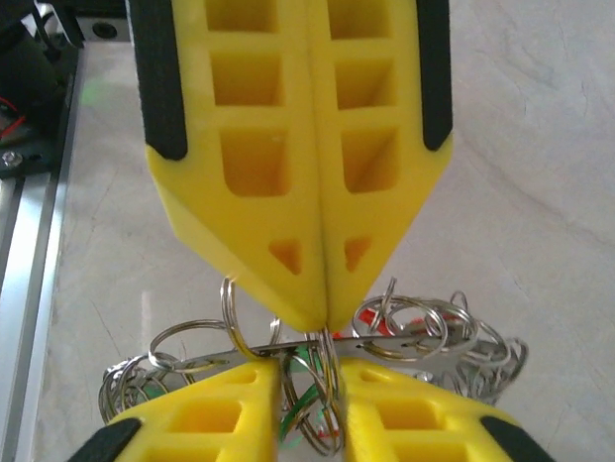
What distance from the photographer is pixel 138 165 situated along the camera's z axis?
342mm

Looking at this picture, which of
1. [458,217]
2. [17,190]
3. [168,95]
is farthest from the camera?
[17,190]

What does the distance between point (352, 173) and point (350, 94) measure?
0.047 feet

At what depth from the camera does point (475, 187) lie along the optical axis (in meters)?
0.323

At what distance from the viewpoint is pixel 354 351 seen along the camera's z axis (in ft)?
0.334

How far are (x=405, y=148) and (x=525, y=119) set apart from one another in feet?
1.178

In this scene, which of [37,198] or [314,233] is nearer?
[314,233]

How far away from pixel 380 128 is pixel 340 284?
0.092 feet

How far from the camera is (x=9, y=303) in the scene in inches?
10.95

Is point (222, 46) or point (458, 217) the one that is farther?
point (458, 217)

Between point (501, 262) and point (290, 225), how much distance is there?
269 mm

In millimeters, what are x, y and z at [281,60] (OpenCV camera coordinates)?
(-4, -27, 62)

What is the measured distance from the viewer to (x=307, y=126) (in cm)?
6.5

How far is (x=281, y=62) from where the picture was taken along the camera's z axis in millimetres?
62

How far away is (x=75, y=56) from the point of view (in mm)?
417

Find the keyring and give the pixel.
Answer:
[387,340]

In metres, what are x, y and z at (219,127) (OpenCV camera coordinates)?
(-0.014, -0.016, 0.061)

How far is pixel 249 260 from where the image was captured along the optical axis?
63 mm
